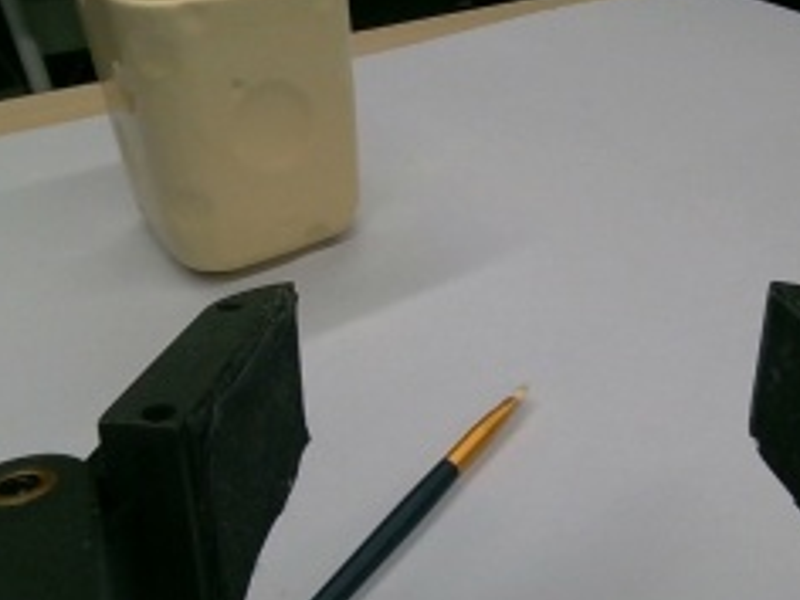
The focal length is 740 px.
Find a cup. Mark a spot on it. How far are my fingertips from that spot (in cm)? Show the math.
Where the fingertips would meet: pixel (549, 345), depth ~ 11.2 cm
Cup: pixel (211, 8), depth ~ 23.3 cm
Ahead = object depth - fingertip depth = 23.3 - 11.2 = 12.1 cm
Right of the fingertips ~ -9.6 cm
Down from the fingertips ~ -10.5 cm
Distance = sqrt(ahead**2 + right**2 + down**2) = sqrt(12.1**2 + (-9.6)**2 + (-10.5)**2) = 18.7 cm
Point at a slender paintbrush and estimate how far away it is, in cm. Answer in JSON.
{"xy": [408, 513], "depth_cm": 20.9}
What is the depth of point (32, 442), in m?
0.229
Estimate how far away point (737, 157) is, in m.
0.403
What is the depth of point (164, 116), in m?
0.249
